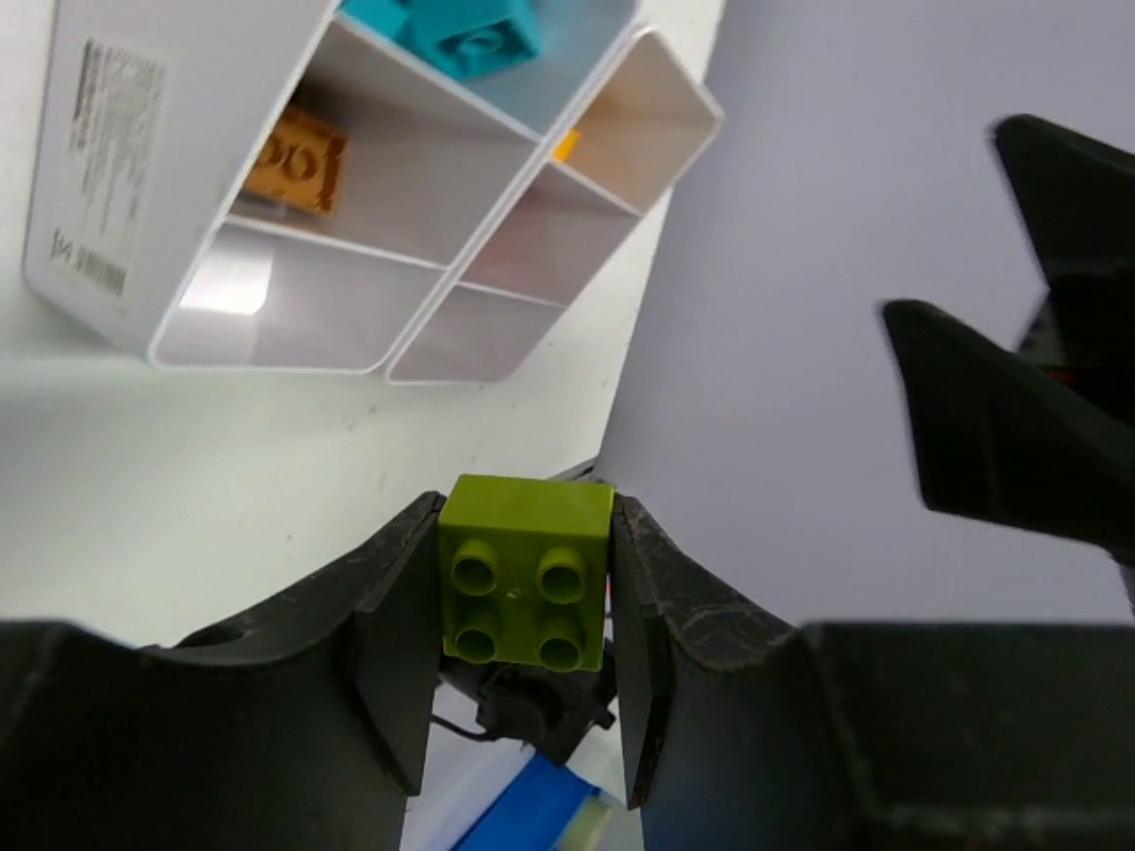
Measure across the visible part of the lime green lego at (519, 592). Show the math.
Real size ≈ 3.6 cm
Edges: (515, 664), (528, 478)
Apparent size = √((528 − 515)² + (664 − 478)²) = 186 px
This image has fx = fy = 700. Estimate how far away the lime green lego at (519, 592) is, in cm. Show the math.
Depth = focal length × real size / apparent size = 700 × 3.6 / 186 = 13.5 cm
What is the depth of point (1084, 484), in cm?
19.8
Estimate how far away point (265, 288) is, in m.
0.293
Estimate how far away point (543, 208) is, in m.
0.338
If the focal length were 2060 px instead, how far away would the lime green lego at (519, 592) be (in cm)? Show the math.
Depth = focal length × real size / apparent size = 2060 × 3.6 / 186 = 39.9 cm
